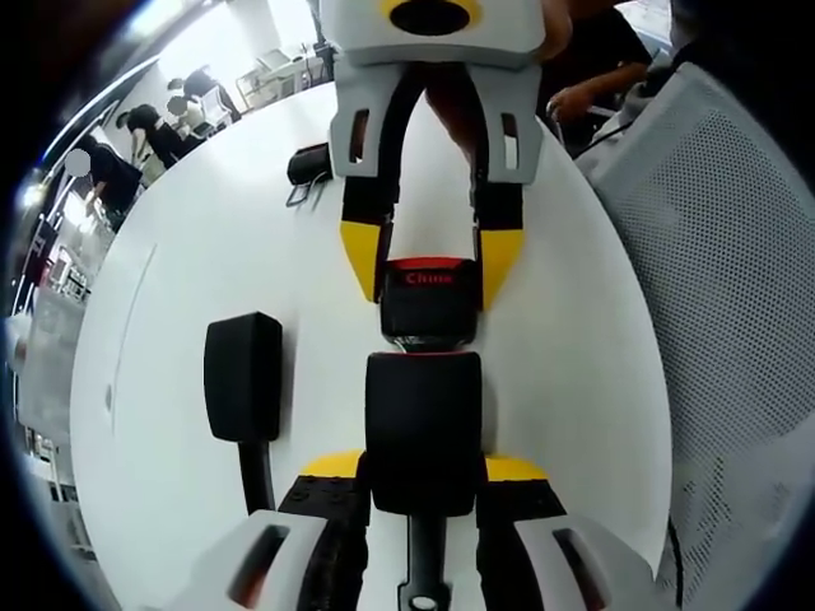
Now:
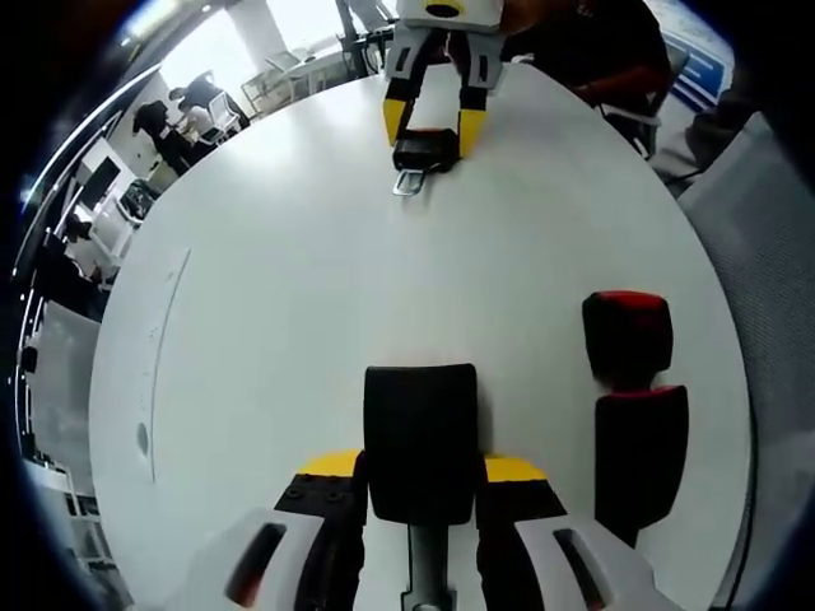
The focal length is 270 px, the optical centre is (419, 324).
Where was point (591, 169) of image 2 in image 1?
hidden
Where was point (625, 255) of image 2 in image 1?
hidden
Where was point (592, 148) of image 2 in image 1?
hidden
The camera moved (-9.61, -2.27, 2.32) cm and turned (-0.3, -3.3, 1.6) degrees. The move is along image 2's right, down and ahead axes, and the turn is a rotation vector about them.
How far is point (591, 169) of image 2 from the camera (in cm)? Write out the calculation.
In image 1: hidden, so can't triangulate
Depth by eye ≈ 18.4 cm
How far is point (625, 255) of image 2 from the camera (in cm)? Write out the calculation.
In image 1: hidden, so can't triangulate
Depth by eye ≈ 14.9 cm
